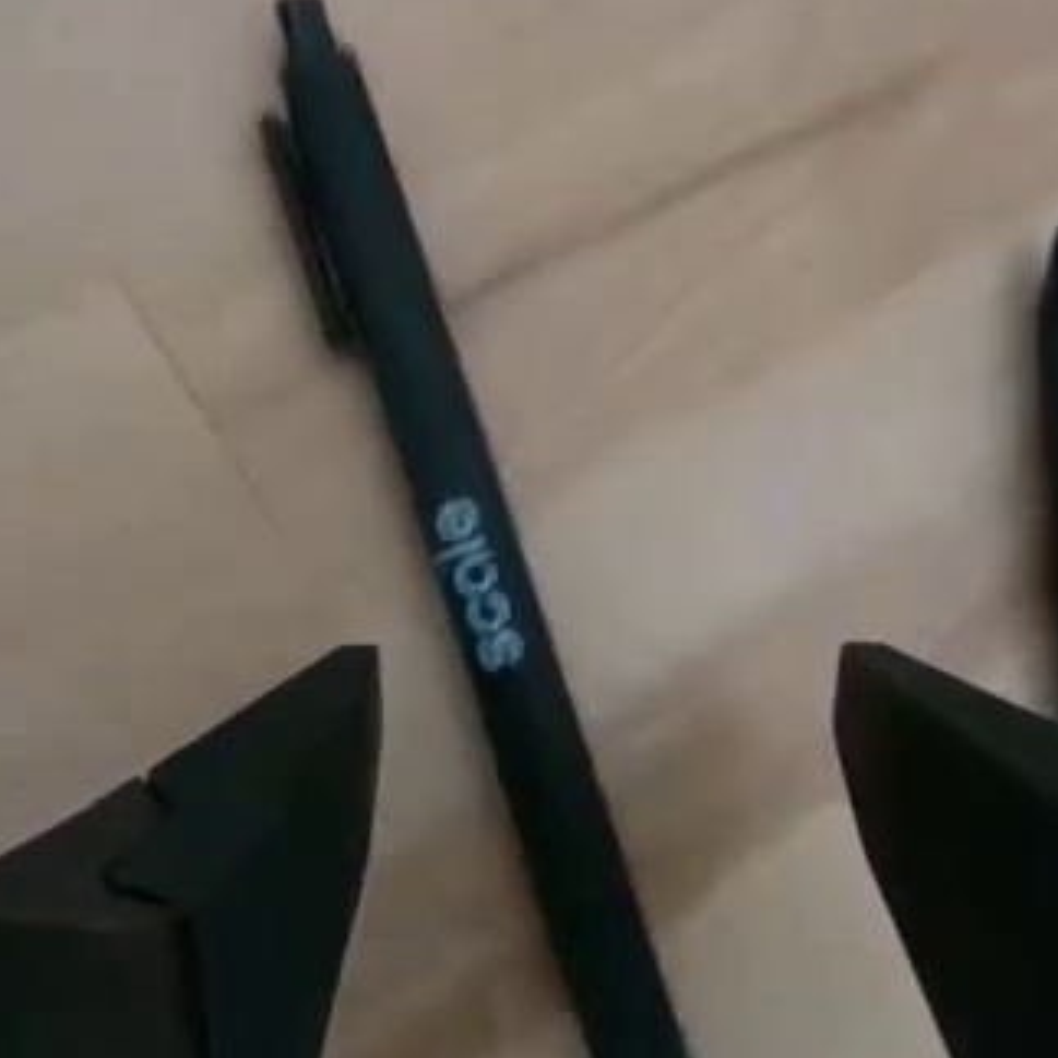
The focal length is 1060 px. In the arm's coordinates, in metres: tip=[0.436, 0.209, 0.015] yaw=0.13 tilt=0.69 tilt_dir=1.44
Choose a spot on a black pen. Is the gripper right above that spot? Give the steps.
Black pen: pixel (447, 535)
Going straight down, the gripper lands at: (569, 701)
Gap right in the picture ~ -0.015 m
Gap up in the picture ~ 0.018 m
Picture right, in the arm's axes = (cos(yaw), sin(yaw)) = (cos(0.13), sin(0.13)) = (0.992, 0.130)
Picture up, in the arm's axes = (-sin(yaw), cos(yaw)) = (-0.130, 0.992)
Move = gap right * picture right + gap up * picture up = -0.015 * (0.992, 0.130) + 0.018 * (-0.130, 0.992) = (-0.017, 0.016) m
Goal = tip + move = (0.436, 0.209) + (-0.017, 0.016) = (0.419, 0.225) m
Length of the move = sqrt((-0.017)**2 + 0.016**2) = 0.023 m
Lined up (within 0.02 m)? 0.023 >= 0.02, so no
